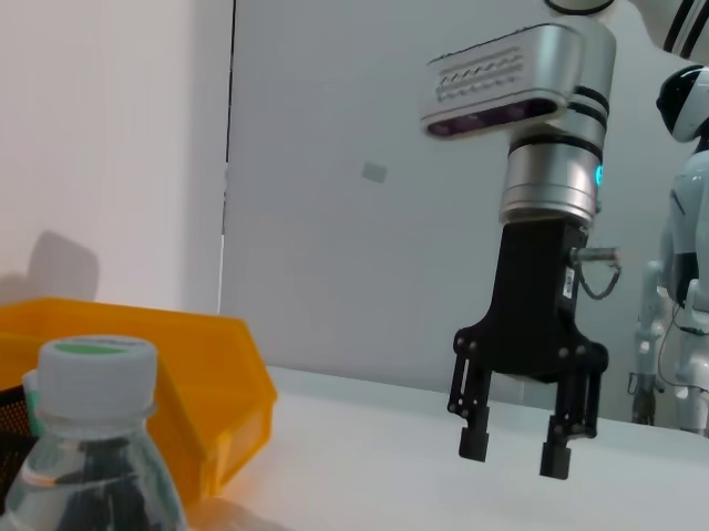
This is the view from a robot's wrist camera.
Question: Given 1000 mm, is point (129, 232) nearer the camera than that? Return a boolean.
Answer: True

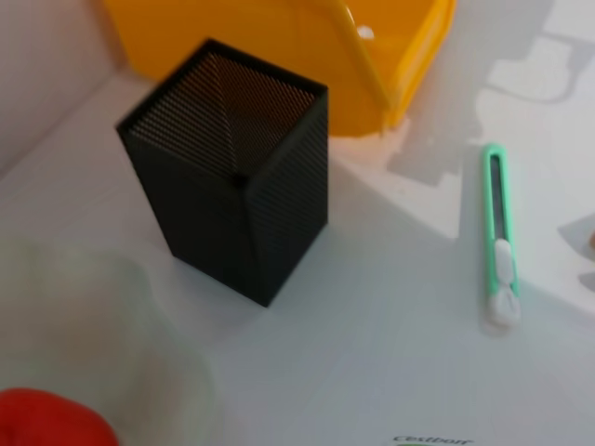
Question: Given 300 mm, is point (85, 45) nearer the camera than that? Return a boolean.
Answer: False

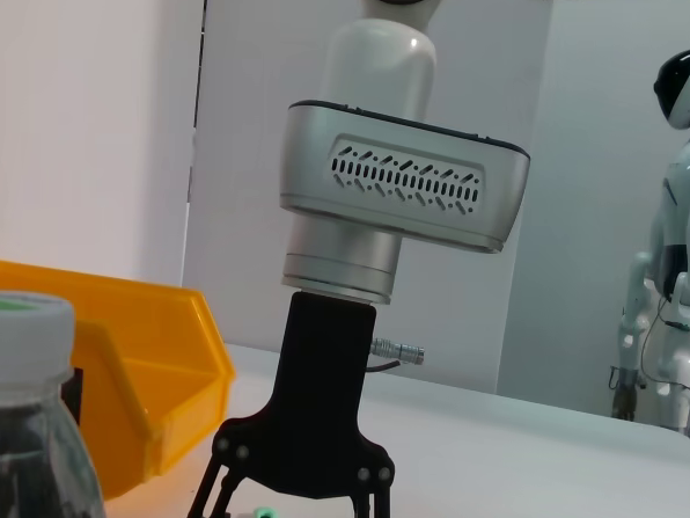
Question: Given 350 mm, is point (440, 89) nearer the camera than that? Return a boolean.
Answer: False

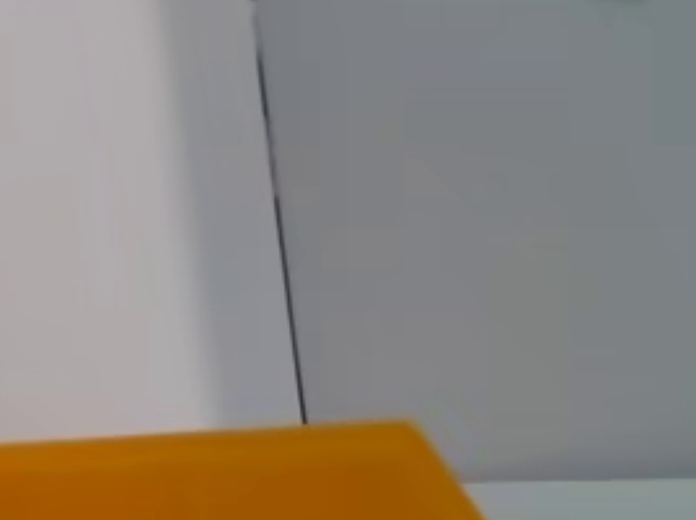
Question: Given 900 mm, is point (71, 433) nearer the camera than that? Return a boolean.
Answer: True

